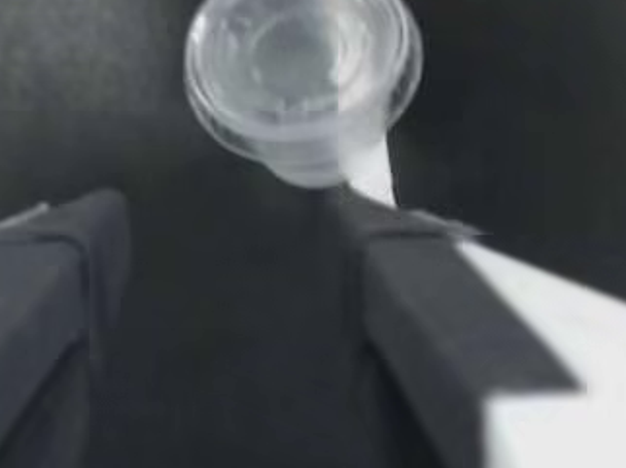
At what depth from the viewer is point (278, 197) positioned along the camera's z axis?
261 mm

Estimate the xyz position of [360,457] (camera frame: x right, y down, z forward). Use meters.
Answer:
(0.009, 0.041, 0.231)

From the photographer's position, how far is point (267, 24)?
9.94 inches

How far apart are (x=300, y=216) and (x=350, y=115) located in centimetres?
2.7

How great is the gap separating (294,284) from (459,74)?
0.060 m

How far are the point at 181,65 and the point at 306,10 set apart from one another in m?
0.041

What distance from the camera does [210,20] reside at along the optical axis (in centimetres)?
25.1

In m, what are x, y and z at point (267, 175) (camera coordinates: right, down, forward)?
(-0.010, -0.012, 0.264)

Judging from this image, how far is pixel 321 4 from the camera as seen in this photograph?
0.252m

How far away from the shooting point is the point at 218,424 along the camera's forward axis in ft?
0.782

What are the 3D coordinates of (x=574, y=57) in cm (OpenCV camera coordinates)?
(5.5, -3.8, 26.8)

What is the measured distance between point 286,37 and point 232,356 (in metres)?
0.065

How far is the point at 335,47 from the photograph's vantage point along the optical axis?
248 mm

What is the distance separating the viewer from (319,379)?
24.0 cm

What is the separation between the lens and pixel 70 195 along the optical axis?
269mm

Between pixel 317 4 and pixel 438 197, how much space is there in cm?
4.6

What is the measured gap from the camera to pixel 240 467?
0.766 ft

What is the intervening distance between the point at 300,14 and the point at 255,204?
4.1 cm
